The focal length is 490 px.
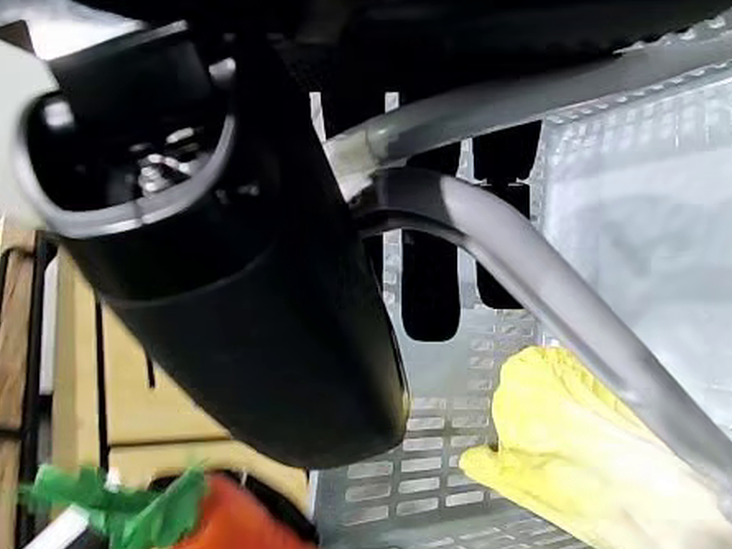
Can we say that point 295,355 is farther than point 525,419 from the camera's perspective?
No

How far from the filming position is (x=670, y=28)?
0.191 ft

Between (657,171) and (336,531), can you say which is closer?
(336,531)

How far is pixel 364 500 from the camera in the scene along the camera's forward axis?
306 millimetres

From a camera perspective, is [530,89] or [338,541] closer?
[530,89]

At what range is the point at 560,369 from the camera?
1.044ft

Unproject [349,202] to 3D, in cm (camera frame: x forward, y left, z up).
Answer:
(8.0, 0.3, 1.2)

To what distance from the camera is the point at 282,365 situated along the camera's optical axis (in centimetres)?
6.7

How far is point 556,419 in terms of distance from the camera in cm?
31.0

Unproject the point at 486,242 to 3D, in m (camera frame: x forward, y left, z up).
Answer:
(0.078, -0.019, 0.005)

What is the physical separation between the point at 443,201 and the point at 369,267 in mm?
19

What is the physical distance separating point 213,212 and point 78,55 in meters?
0.022

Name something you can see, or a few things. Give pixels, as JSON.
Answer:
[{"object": "carrot", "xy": [232, 548]}]

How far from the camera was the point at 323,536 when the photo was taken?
0.924 ft

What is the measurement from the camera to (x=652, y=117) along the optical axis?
36.5cm

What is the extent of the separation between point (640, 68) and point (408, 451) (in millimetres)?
295

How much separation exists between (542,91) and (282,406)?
0.211 ft

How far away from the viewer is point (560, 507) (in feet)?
0.959
